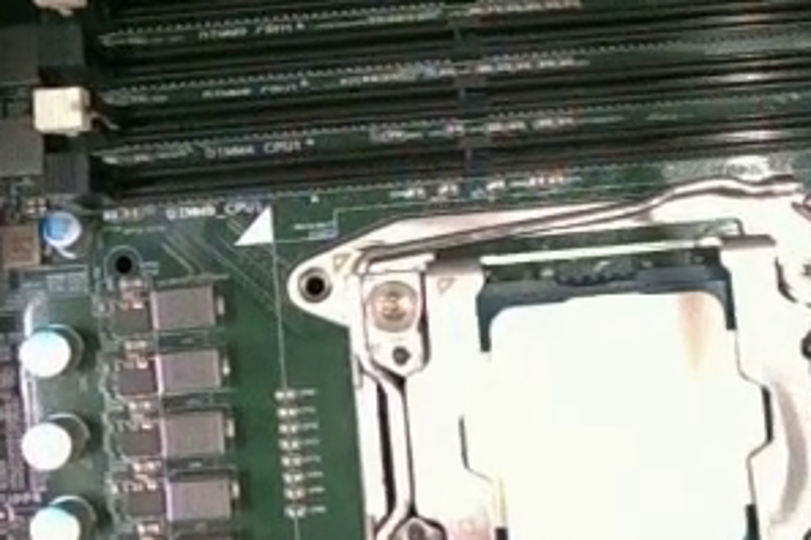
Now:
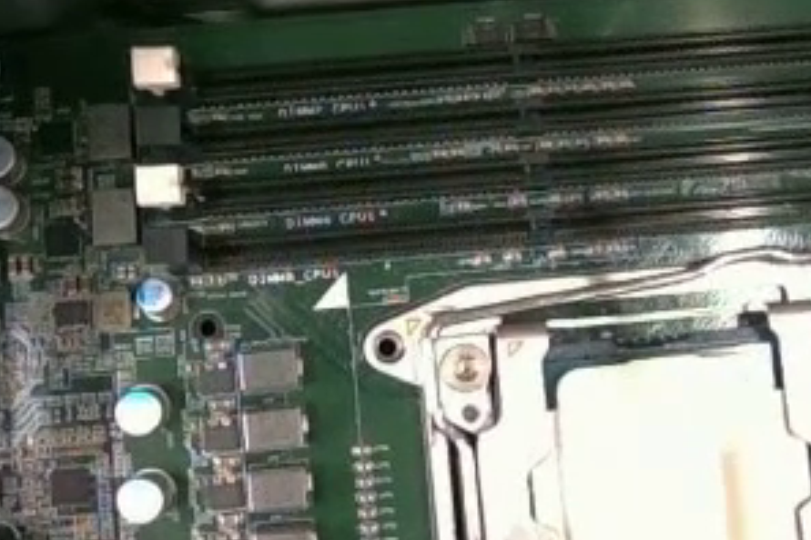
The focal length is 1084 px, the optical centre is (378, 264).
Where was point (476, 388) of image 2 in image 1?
[405, 328]
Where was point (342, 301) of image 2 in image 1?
[266, 236]
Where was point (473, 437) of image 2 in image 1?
[402, 380]
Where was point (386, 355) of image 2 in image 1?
[313, 294]
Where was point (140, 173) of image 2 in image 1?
[39, 96]
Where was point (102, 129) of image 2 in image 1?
[9, 53]
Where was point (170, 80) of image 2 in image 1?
out of view
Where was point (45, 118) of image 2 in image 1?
out of view
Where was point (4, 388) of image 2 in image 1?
out of view
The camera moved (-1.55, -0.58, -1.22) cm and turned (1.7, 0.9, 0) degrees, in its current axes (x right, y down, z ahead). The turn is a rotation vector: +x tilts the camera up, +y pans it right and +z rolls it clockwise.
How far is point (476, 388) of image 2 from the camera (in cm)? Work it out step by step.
Match in image 1: (405, 328)
Lens distortion: small
Without the rotation = (405, 328) rotated by (-1.7, -0.9, 0) degrees = (388, 360)
Parallax in x = 388 − 476 = -88 px
Pixels from centre = 388 − 378 = 10 px
Depth = (focal length × move right − pixels from centre × move ahead) ÷ parallax = (1084 × (-1.55) − 10 × (-1.22)) ÷ (-88) = (-1680.2 − (-12.2)) ÷ (-88) = -1668 ÷ (-88) = 19.0 cm
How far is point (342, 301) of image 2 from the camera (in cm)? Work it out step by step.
Match in image 1: (266, 236)
Lens distortion: small
Without the rotation = (266, 236) rotated by (-1.7, -0.9, 0) degrees = (249, 268)
Parallax in x = 249 − 342 = -93 px
Pixels from centre = 249 − 378 = -129 px
Depth = (focal length × move right − pixels from centre × move ahead) ÷ parallax = (1084 × (-1.55) − (-129) × (-1.22)) ÷ (-93) = (-1680.2 − 157.38) ÷ (-93) = -1837.58 ÷ (-93) = 19.8 cm
